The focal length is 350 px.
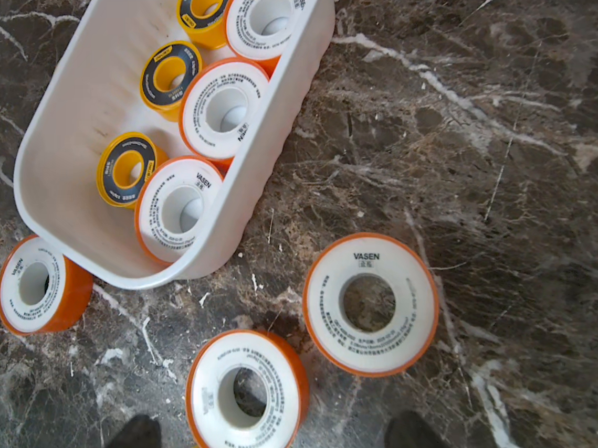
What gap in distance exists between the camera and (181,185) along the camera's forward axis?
23.7cm

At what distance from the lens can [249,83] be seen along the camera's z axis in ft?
0.790

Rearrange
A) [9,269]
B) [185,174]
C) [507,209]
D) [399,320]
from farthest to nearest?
1. [9,269]
2. [185,174]
3. [507,209]
4. [399,320]

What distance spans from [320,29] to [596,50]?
0.523ft

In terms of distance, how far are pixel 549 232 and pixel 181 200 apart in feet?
0.732

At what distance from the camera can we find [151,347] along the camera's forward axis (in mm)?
247

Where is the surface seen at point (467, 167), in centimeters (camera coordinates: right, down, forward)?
(10.0, -3.2, 22.2)

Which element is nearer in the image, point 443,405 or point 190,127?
point 443,405

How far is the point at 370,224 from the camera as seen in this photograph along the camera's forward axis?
228 millimetres

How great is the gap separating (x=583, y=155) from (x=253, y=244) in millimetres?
198

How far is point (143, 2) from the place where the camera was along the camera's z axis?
0.268 meters

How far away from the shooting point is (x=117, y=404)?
0.244 m

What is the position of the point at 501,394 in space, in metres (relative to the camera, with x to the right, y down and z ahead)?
(0.105, 0.084, 0.193)

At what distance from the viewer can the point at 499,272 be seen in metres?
0.206

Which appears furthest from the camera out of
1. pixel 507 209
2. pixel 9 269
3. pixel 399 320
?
pixel 9 269

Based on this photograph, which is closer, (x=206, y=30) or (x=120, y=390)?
(x=120, y=390)

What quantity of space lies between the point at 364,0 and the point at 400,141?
10.7cm

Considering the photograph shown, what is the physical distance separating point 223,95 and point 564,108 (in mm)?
209

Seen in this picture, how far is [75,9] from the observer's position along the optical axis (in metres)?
0.344

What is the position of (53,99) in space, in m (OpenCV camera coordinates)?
(-0.172, -0.081, 0.234)

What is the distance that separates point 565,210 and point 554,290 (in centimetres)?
4.2

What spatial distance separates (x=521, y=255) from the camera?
205 millimetres

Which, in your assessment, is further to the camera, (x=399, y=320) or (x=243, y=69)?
(x=243, y=69)
